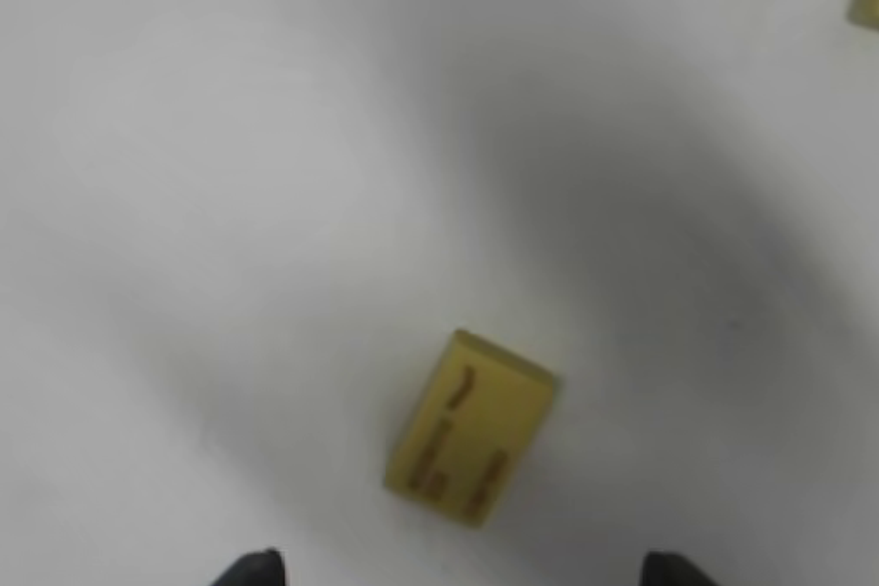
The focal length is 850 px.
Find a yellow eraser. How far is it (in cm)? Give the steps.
Pixel: (478, 418)
Opposite edges: (433, 507), (510, 353)
Size in pixels = sqrt((510 - 433)**2 + (507 - 353)**2) = 172 px
True size ~ 3.4 cm
Distance from the camera = focal length * true size / size in pixels = 850 * 3.4 / 172 = 16.8 cm
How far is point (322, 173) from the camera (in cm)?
16.0
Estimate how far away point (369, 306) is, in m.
0.168
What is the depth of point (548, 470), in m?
0.177
